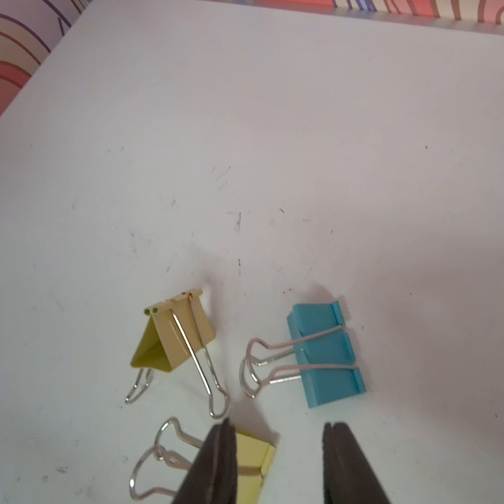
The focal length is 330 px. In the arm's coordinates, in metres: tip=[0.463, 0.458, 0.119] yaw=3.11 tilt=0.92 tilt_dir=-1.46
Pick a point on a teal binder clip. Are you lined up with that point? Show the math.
Teal binder clip: at (326, 370)
Where the gripper would land if lowered vertically: (322, 433)
Error right in the picture ≈ 0.004 m
Error up in the picture ≈ 0.029 m
Picture right, in the arm's axes = (cos(yaw), sin(yaw)) = (cos(3.11), sin(3.11)) = (-1.000, 0.032)
Picture up, in the arm's axes = (-sin(yaw), cos(yaw)) = (-0.032, -1.000)
Move = error right · picture right + error up · picture up = 0.004 · (-1.000, 0.032) + 0.029 · (-0.032, -1.000) = (-0.005, -0.029) m
Target = tip + move = (0.463, 0.458) + (-0.005, -0.029) = (0.458, 0.429) m
Distance to move = √((-0.005)² + (-0.029)²) = 0.029 m
Lined up (within 0.02 m)? 0.029 ≥ 0.02, so no
